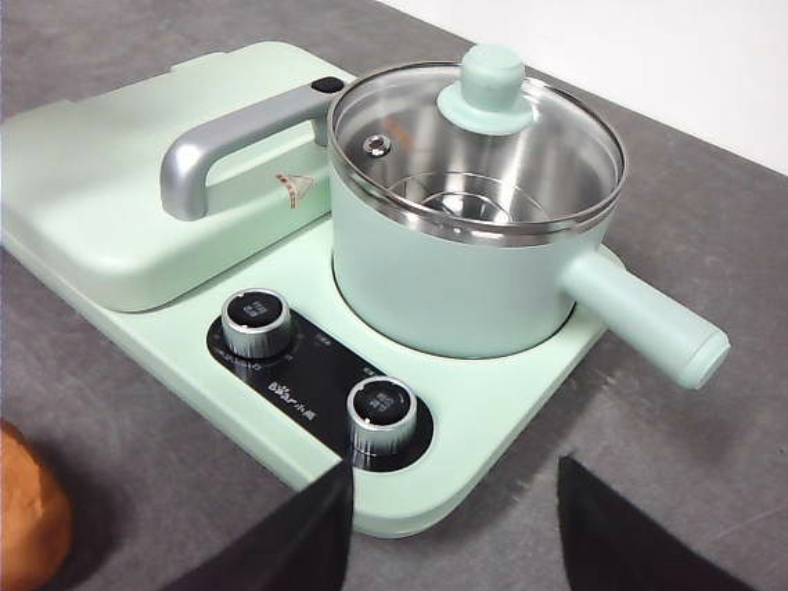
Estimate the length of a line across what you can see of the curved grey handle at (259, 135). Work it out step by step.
True span ≈ 12.7 cm
Opposite edges: (160, 194), (344, 85)
Span in the image = √((344 − 160)² + (194 − 85)²) = 214 px
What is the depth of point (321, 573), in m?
0.100
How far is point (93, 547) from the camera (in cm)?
30.0
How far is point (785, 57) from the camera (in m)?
0.593
